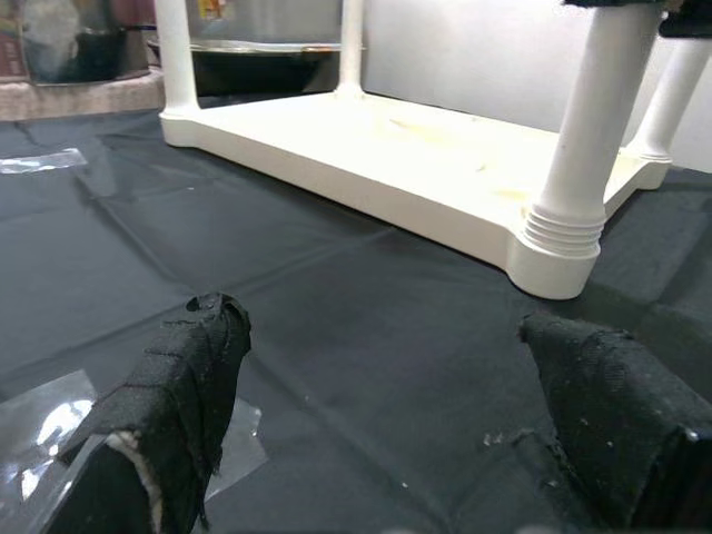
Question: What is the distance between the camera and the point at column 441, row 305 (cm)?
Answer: 25.7 cm

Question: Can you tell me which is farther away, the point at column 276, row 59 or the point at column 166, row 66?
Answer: The point at column 276, row 59

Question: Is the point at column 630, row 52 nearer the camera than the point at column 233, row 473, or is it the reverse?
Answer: The point at column 233, row 473

